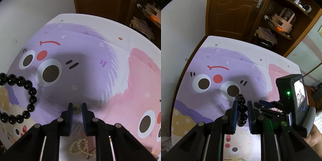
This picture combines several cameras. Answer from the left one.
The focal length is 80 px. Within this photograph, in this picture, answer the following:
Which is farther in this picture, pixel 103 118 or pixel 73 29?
pixel 73 29

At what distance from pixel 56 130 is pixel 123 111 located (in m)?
0.12

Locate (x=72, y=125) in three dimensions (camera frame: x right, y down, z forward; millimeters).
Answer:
(-13, 80, 119)

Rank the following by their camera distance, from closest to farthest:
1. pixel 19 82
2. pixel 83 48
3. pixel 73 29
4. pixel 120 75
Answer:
pixel 19 82, pixel 120 75, pixel 83 48, pixel 73 29

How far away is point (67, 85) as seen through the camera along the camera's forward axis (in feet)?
0.47

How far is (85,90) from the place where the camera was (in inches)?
5.45

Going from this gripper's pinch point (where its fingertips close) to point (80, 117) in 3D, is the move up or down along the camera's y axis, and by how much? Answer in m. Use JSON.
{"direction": "down", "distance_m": 0.020}

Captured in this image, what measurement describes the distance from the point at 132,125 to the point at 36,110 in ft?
0.66

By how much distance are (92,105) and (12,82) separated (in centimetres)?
12.9

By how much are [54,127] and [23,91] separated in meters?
0.14

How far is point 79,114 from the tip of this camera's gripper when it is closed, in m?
0.02

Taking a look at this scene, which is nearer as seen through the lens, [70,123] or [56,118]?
[70,123]

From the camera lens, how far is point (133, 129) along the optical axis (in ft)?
0.34

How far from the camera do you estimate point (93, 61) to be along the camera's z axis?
0.16 metres

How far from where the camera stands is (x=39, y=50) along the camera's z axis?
184 millimetres

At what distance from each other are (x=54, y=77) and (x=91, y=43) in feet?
0.39

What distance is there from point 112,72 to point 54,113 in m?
0.14

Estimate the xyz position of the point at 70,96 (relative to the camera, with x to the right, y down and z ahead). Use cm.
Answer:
(-1.8, 2.9, 13.6)

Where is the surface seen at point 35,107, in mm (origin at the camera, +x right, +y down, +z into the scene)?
(-96, 56, 134)

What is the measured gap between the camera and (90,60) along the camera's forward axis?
157 millimetres

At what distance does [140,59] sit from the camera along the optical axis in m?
0.15

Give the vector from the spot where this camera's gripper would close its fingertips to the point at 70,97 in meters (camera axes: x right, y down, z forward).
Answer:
(-0.015, -0.014, 0.010)

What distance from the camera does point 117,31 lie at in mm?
188

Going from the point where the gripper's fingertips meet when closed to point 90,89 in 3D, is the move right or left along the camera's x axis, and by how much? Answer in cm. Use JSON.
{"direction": "right", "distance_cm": 2.2}

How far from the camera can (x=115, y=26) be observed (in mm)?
199

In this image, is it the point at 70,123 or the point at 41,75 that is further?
the point at 41,75

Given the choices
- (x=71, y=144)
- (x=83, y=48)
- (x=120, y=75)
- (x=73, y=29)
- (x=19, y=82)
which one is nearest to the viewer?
(x=19, y=82)
